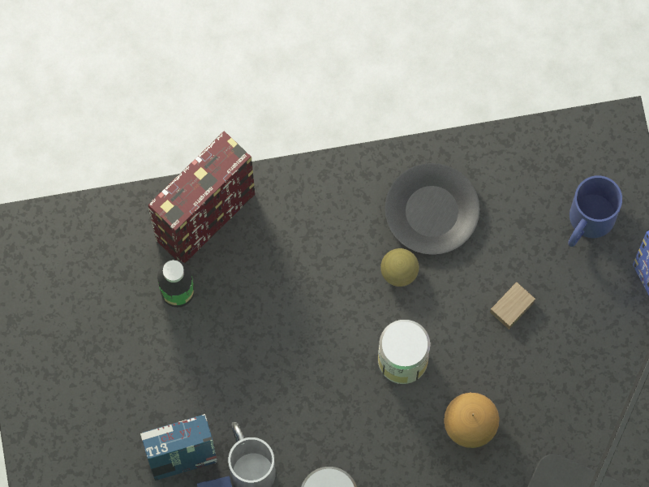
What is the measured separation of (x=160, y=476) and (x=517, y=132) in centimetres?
75.1

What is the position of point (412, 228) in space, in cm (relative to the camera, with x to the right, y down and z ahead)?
(13.2, -2.2, 429.8)

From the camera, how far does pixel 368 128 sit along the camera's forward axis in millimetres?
5098

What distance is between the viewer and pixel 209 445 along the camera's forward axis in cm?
407.1

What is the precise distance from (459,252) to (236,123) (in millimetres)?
911

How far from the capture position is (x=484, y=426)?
4157 millimetres

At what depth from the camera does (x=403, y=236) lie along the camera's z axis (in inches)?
168.63

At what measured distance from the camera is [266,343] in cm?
425.8

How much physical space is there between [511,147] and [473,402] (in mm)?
417

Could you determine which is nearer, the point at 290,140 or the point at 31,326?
the point at 31,326

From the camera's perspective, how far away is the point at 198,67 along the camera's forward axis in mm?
5127

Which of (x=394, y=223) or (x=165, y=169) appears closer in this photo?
(x=394, y=223)

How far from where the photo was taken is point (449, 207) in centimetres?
430.6

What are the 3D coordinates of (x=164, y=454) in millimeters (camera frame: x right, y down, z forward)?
(-226, 298, 4040)

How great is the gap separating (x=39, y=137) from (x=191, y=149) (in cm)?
27.2

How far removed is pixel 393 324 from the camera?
415.3cm
